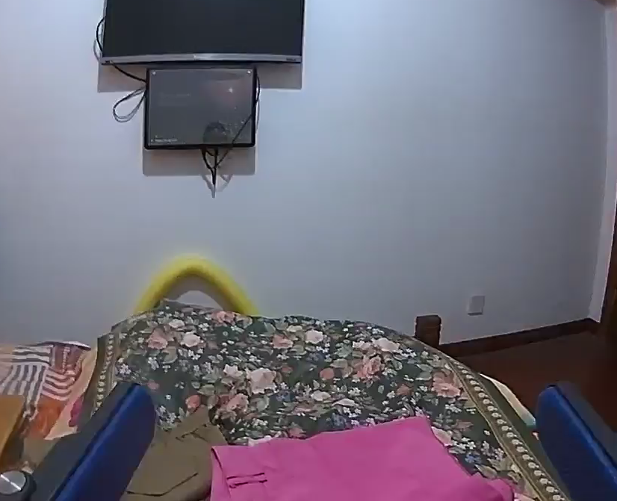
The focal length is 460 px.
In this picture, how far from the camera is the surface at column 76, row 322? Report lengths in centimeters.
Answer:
162.2 centimeters
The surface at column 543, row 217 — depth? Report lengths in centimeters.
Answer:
204.8 centimeters
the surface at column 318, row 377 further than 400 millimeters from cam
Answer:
yes
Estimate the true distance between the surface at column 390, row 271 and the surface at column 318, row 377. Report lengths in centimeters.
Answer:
112.0 centimeters
